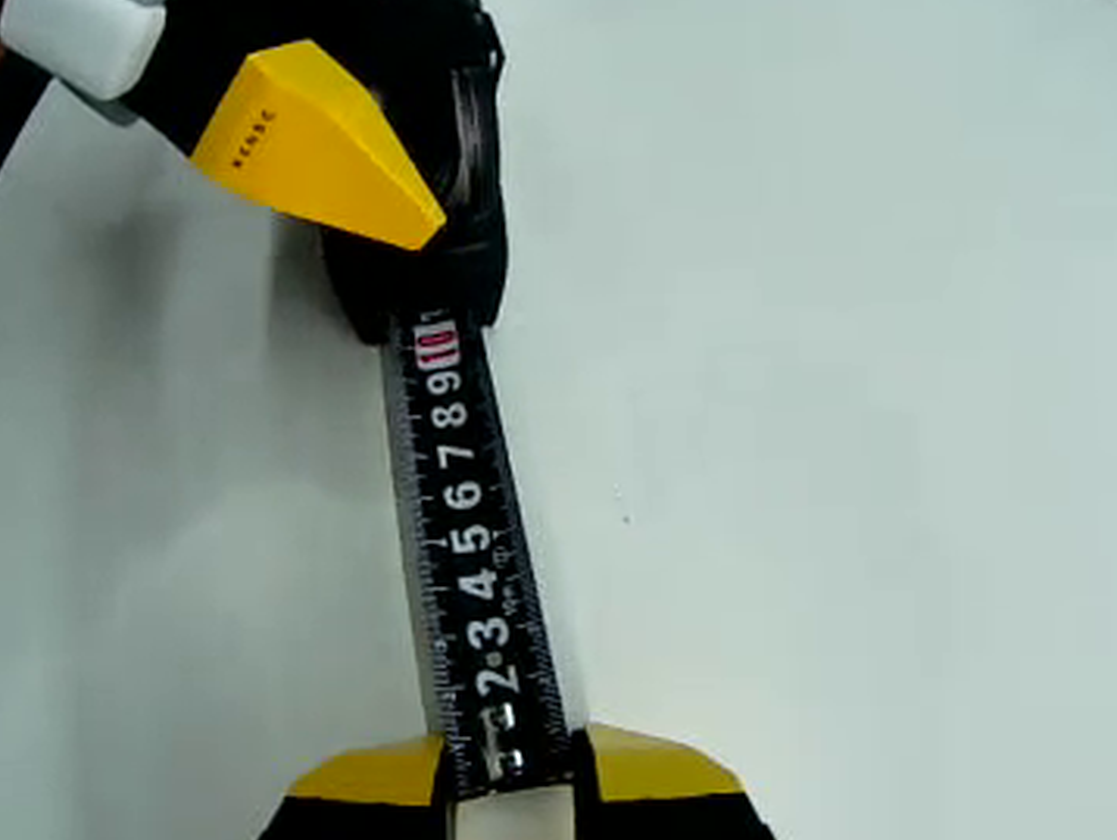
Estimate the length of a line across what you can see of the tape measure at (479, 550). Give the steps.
Actual size ≈ 2.3 cm
Opposite edges: (411, 565), (524, 541)
Apparent size = sqrt((524 - 411)^2 + (565 - 541)^2) = 116 px
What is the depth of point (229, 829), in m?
0.118
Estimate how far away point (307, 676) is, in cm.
13.5
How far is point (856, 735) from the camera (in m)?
0.122
